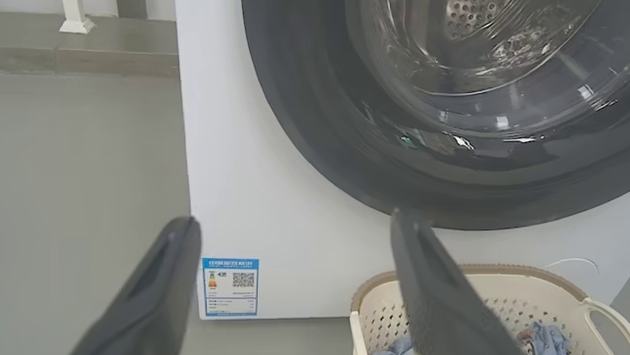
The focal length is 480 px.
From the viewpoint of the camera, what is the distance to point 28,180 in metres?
0.802

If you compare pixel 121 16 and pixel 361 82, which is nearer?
pixel 361 82

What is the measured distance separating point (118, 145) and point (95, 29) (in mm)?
354

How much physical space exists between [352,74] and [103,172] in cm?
58.6

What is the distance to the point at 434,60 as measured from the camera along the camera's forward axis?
46.6cm

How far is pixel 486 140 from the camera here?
0.479 m

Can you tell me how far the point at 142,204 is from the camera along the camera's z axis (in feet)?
2.569

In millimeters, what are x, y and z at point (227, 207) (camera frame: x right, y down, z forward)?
(-89, 30, 497)

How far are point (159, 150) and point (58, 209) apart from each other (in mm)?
208

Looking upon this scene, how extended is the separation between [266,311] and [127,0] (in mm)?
827

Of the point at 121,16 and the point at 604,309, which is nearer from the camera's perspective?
the point at 604,309

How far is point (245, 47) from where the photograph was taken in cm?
39.3

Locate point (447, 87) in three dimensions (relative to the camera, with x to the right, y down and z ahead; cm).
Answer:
(13.3, -9.0, 48.2)

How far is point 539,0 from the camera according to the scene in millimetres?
443

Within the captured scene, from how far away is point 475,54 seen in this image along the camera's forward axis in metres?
0.470

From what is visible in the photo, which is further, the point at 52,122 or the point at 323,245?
the point at 52,122

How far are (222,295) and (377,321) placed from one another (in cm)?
18.2

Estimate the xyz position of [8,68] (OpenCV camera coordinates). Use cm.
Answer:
(-70.6, -25.0, 107.6)

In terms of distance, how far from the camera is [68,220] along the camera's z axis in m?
0.739

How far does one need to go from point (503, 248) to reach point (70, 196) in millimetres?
651

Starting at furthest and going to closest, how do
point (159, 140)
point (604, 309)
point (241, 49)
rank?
point (159, 140)
point (604, 309)
point (241, 49)

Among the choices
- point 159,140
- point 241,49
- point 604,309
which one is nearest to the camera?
point 241,49

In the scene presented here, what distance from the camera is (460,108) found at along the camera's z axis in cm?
49.0
